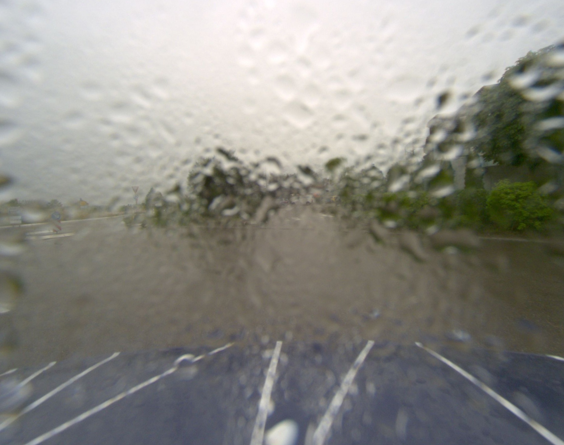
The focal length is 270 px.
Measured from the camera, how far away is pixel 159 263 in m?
8.48

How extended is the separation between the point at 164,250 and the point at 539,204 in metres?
13.2

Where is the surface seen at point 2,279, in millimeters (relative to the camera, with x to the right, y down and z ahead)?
(-8175, 1646, 7986)

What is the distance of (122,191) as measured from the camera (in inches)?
1099

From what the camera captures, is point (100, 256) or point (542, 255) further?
point (100, 256)

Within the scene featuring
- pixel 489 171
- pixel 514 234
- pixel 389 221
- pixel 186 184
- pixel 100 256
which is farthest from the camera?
pixel 186 184

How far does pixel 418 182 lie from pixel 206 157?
21.9 metres

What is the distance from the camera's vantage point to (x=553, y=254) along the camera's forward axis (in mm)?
8760

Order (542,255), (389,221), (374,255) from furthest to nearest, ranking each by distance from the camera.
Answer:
(389,221) > (542,255) > (374,255)

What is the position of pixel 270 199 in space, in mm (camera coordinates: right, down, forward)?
(-2044, -4148, 48555)

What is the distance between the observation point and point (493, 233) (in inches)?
400

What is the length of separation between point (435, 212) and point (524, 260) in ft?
10.9

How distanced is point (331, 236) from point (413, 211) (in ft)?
11.7

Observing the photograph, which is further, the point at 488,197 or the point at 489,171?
the point at 489,171

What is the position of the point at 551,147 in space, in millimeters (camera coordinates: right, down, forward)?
(11447, -3217, 11435)

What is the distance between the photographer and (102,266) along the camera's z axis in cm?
862

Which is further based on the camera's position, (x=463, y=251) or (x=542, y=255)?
(x=463, y=251)

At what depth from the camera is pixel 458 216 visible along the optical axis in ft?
38.4

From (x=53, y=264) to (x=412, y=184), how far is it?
2237 cm

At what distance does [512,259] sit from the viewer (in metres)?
9.33

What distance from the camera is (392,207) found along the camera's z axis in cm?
1229

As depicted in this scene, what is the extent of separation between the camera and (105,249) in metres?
12.3

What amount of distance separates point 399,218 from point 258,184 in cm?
3467
